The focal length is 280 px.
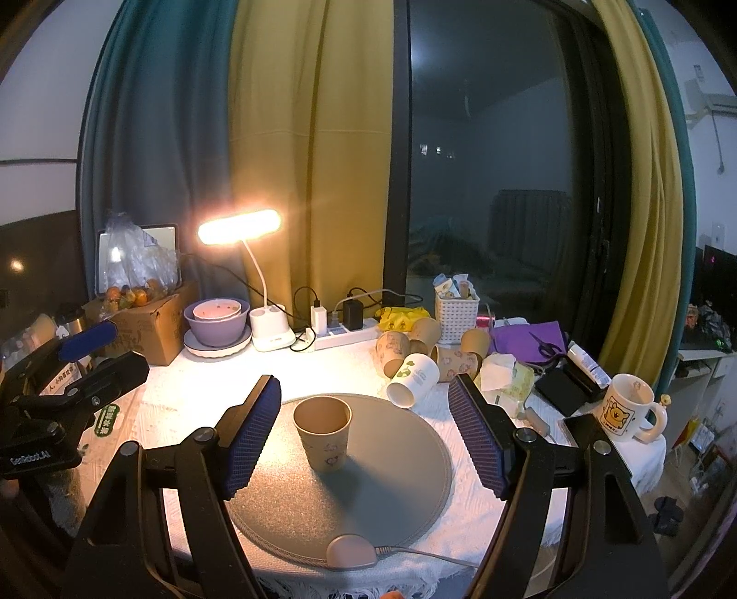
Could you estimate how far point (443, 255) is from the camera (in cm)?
80.4

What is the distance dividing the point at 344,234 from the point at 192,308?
16.14 inches

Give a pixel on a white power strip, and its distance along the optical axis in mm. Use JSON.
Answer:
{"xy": [346, 334], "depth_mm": 670}

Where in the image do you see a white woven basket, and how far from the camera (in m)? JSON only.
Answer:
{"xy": [457, 316], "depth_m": 0.645}

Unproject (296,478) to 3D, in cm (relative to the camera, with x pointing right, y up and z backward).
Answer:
(-8.7, -22.5, -30.3)

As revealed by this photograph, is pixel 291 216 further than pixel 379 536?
Yes

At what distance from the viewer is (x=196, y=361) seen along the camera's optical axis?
21.35 inches

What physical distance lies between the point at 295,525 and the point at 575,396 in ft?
1.63

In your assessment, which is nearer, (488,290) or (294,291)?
(294,291)

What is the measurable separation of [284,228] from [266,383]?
550mm

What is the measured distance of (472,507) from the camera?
0.845 feet

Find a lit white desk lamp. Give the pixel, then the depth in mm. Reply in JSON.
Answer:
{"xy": [240, 226], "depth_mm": 468}

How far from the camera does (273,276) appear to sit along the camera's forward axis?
644 mm

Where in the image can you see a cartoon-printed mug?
(624, 408)

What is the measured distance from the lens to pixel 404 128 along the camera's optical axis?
2.064 ft

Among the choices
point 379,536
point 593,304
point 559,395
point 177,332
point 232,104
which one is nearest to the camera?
point 379,536

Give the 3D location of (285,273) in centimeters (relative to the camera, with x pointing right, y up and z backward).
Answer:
(-18.7, 6.6, -64.8)

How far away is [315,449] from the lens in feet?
0.97

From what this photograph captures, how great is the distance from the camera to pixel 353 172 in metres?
0.58

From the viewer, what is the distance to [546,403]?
418 millimetres

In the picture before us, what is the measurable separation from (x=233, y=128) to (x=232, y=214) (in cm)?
20.1
